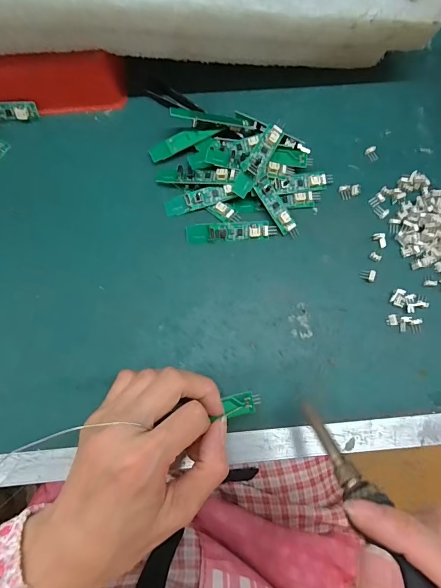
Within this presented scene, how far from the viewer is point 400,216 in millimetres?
291

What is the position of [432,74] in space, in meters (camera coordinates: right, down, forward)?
(0.187, -0.193, 0.325)

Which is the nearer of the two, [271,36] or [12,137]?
[271,36]

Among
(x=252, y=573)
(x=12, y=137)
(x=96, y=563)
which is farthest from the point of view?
(x=252, y=573)

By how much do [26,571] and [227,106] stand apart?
33.9 cm

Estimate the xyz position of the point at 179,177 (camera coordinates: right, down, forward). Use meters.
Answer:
(-0.032, -0.090, 0.287)

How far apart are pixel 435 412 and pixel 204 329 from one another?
172 millimetres

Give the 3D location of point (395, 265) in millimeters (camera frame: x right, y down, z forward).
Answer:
(134, -22, 282)

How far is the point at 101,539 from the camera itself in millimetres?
187

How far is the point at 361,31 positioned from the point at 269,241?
16.2 cm

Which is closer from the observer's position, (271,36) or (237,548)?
(271,36)

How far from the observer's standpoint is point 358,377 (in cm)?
26.3

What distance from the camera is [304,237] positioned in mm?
287

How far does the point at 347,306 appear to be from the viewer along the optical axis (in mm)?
277

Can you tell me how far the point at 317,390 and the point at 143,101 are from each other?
0.27 m

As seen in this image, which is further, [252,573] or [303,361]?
[252,573]

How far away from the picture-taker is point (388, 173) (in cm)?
30.1

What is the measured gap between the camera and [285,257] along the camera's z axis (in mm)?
284

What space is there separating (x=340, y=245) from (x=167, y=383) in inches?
6.70

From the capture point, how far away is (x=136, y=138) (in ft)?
0.98

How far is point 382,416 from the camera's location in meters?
0.25

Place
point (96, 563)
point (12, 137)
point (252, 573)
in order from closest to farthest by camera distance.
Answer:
point (96, 563) → point (12, 137) → point (252, 573)

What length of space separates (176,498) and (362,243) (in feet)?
0.72
